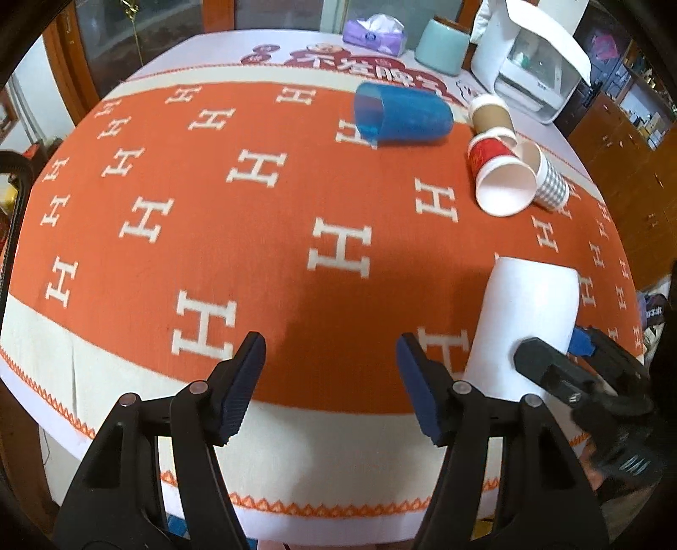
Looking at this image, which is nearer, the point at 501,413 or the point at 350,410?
the point at 501,413

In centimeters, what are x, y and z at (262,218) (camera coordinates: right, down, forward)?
(-5.8, -4.2, 21.1)

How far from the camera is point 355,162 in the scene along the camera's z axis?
0.257 m

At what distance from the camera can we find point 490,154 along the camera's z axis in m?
0.220

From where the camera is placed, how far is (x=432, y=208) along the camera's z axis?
0.244 meters

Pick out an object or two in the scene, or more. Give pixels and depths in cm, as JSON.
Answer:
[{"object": "tablecloth", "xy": [270, 219], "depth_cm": 21.2}, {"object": "red cup", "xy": [500, 177], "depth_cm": 21.5}, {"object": "blue cup", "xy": [403, 114], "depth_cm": 23.3}]

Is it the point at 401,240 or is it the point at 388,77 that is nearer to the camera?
the point at 401,240

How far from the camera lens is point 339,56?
409 mm

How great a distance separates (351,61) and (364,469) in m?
0.611

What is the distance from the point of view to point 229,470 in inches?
4.90

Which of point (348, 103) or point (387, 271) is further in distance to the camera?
point (348, 103)

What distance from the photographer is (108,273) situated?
0.544 ft

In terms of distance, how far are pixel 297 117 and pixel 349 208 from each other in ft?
0.504

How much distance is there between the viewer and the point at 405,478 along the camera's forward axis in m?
0.138

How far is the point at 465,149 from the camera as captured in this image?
0.306m

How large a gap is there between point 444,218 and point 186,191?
254 millimetres

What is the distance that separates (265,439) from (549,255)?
36.7cm

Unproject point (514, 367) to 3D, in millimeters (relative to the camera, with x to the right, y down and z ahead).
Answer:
(92, 50, 100)
